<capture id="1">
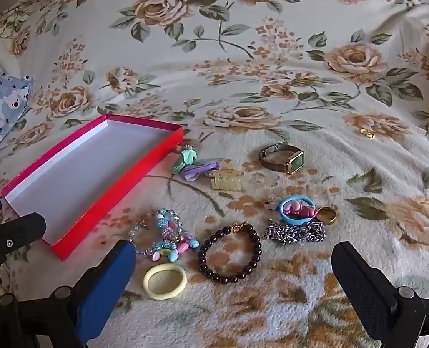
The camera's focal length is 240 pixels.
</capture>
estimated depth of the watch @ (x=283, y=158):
323 millimetres
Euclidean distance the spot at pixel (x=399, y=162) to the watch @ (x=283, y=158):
188 millimetres
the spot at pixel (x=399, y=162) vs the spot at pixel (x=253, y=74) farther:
the spot at pixel (x=253, y=74)
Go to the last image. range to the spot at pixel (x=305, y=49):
556 millimetres
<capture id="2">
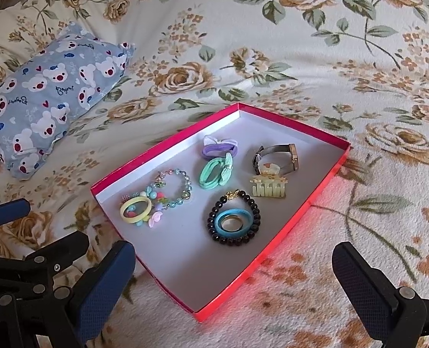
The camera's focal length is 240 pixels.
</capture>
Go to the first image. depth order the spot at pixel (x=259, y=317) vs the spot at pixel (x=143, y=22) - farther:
the spot at pixel (x=143, y=22)
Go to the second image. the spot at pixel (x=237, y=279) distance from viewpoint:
169 millimetres
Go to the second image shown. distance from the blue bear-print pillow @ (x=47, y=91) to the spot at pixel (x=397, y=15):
907 millimetres
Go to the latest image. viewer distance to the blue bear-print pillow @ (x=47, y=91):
488 millimetres
